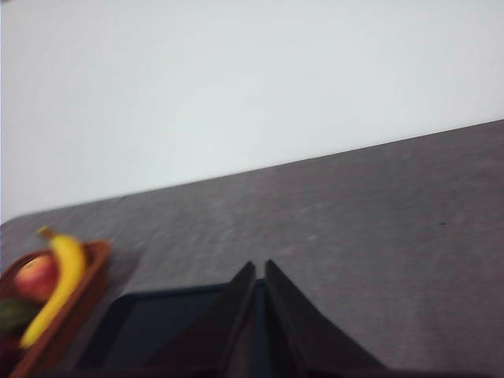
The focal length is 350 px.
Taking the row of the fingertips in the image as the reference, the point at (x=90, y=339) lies below it.
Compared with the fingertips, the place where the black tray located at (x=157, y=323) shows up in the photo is lower.
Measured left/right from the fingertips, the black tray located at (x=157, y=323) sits 0.137 m to the left.
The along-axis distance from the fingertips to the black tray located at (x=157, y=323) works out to 0.280 m.
